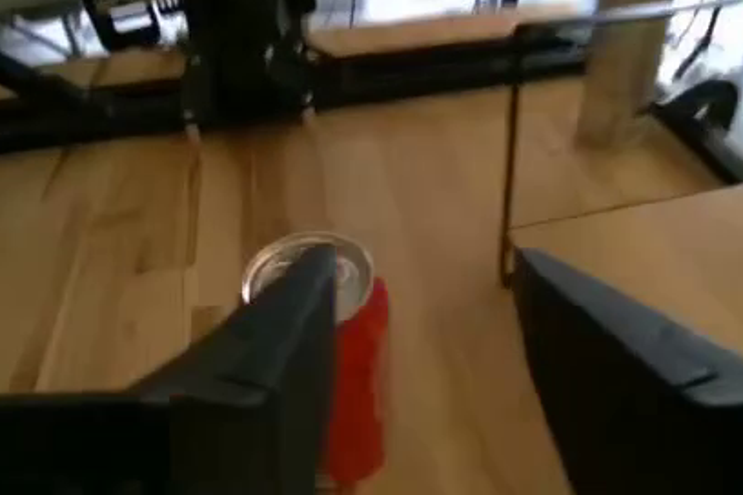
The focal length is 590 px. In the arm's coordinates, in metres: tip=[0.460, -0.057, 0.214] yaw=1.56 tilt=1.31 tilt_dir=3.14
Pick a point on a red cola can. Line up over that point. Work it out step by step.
Red cola can: at (356, 439)
Spot straight below the gripper: below the picture
Error right in the picture ≈ -0.031 m
Error up in the picture ≈ 0.060 m
Picture right, in the arm's axes = (cos(yaw), sin(yaw)) = (cos(1.56), sin(1.56)) = (0.011, 1.000)
Picture up, in the arm's axes = (-sin(yaw), cos(yaw)) = (-1.000, 0.011)
Move = error right * picture right + error up * picture up = -0.031 * (0.011, 1.000) + 0.060 * (-1.000, 0.011) = (-0.060, -0.030) m
Goal = tip + move = (0.460, -0.057) + (-0.060, -0.030) = (0.400, -0.087) m
Length of the move = sqrt((-0.060)^2 + (-0.030)^2) = 0.067 m
Lined up before the move (within 0.02 m)? 0.067 >= 0.02, so no
